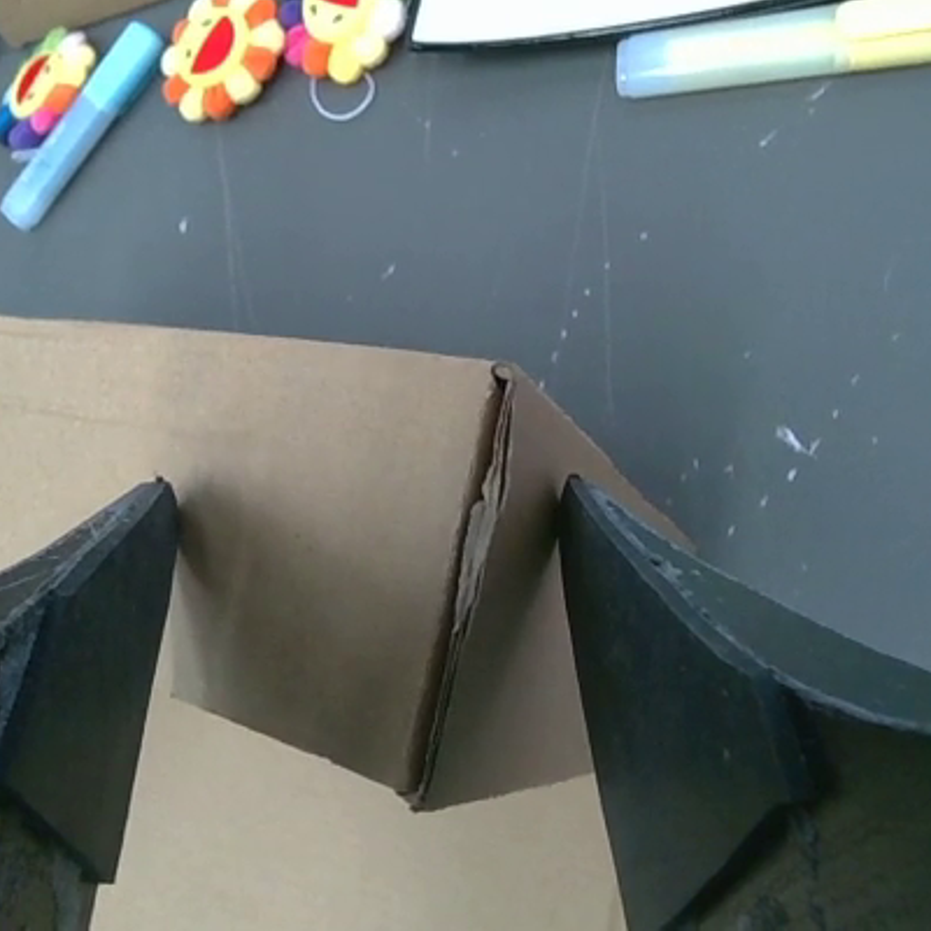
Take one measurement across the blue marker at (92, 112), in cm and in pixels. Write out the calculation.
True span ≈ 11.7 cm
Edges: (11, 222), (153, 32)
Apparent span = sqrt((153 - 11)^2 + (222 - 32)^2) = 237 px
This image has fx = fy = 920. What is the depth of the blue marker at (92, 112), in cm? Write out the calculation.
Distance from the camera = focal length * true span / apparent span = 920 * 11.7 / 237 = 45.4 cm
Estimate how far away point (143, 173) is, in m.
0.438
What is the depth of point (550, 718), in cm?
16.1
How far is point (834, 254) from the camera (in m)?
0.289
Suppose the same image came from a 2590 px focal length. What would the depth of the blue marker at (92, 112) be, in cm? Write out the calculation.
Distance from the camera = focal length * true span / apparent span = 2590 * 11.7 / 237 = 127.9 cm
